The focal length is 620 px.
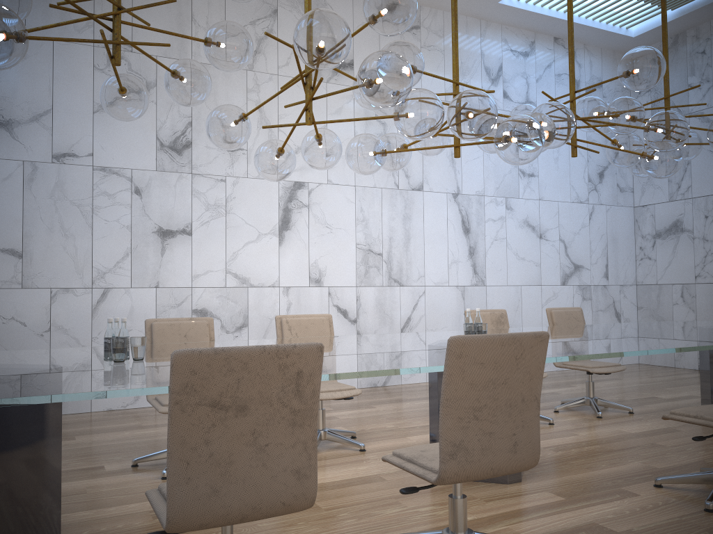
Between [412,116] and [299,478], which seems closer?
[299,478]

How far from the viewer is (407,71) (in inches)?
119

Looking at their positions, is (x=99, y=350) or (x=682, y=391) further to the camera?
(x=682, y=391)

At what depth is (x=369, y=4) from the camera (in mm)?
3107

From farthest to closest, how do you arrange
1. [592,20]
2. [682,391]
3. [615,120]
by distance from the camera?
[592,20] → [682,391] → [615,120]

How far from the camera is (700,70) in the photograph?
29.2 ft

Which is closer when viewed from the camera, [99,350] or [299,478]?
[299,478]

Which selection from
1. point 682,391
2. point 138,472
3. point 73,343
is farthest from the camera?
point 682,391

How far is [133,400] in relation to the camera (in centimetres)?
639

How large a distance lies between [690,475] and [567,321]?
2779 millimetres

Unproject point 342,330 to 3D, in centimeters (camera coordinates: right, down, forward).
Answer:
(-16, 77, 750)

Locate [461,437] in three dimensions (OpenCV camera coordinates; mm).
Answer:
(400, 649, 2355)

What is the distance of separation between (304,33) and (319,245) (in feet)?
15.2

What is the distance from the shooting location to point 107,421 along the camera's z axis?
573 centimetres

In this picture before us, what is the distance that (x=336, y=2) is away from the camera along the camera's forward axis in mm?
7665

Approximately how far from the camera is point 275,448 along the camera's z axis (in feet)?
6.61

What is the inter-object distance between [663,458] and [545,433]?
3.21 ft

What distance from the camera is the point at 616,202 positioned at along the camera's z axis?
9732 millimetres

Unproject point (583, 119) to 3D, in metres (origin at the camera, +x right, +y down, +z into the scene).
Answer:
(1.67, -1.08, 4.54)

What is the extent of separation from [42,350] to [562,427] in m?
4.03

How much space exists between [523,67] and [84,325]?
6844 mm

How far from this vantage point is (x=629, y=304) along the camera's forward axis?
384 inches

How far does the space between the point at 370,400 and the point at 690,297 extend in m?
5.35
